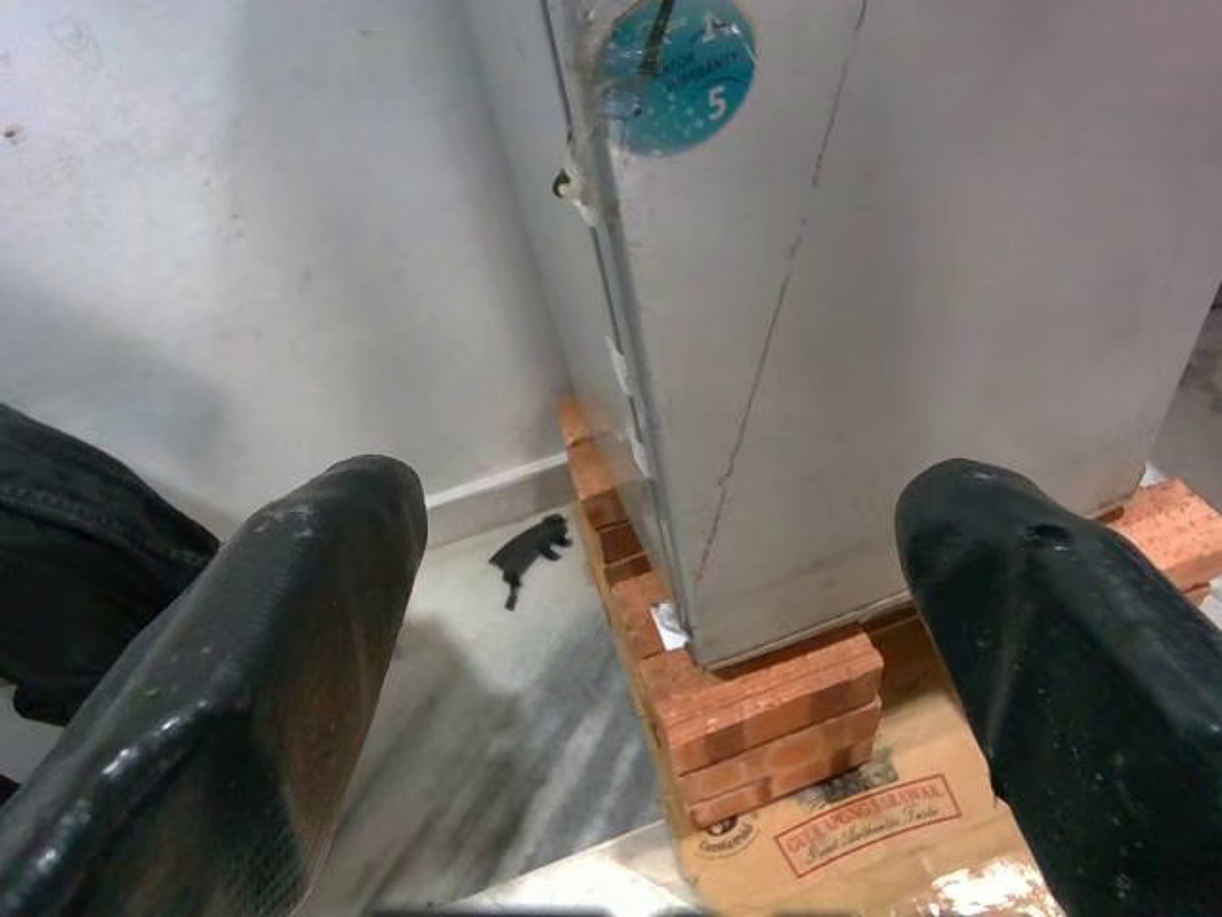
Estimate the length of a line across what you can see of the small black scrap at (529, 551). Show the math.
Real size: about 12.0 cm
Edges: (504, 580), (562, 516)
Size in pixels = sqrt((562 - 504)^2 + (580 - 516)^2) = 86 px
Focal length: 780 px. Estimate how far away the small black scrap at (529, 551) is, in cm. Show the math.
Depth = focal length * real size / size in pixels = 780 * 12.0 / 86 = 108.8 cm
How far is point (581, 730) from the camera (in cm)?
88.6
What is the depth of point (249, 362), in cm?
88.9
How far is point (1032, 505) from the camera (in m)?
0.079
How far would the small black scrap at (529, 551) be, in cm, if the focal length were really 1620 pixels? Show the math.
Depth = focal length * real size / size in pixels = 1620 * 12.0 / 86 = 226.0 cm
